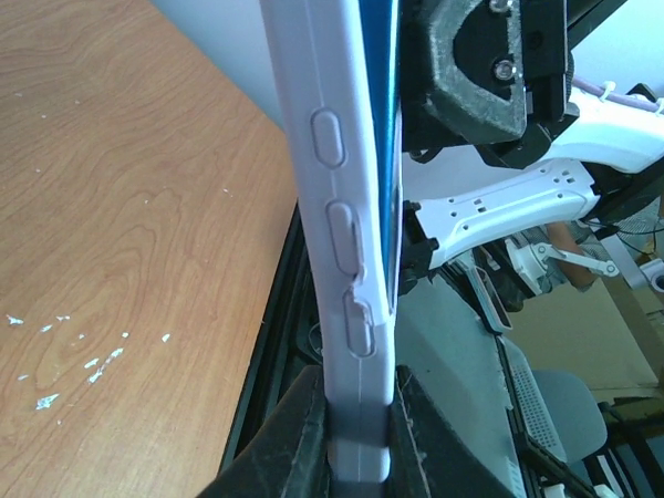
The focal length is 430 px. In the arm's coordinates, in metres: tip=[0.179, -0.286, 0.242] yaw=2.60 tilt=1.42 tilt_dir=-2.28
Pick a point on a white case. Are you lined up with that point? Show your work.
White case: at (308, 4)
Spot straight below the gripper: below the picture
Offset right in the picture ≈ -0.060 m
Offset up in the picture ≈ 0.005 m
Picture right, in the arm's axes = (cos(yaw), sin(yaw)) = (cos(2.60), sin(2.60)) = (-0.857, 0.516)
Picture up, in the arm's axes = (-sin(yaw), cos(yaw)) = (-0.516, -0.857)
Move = offset right × picture right + offset up × picture up = -0.060 × (-0.857, 0.516) + 0.005 × (-0.516, -0.857) = (0.049, -0.035) m
Goal = tip + move = (0.179, -0.286) + (0.049, -0.035) = (0.228, -0.321) m
Length of the move = √(0.049² + (-0.035)²) = 0.060 m
Lined up (within 0.02 m)? 0.060 ≥ 0.02, so no
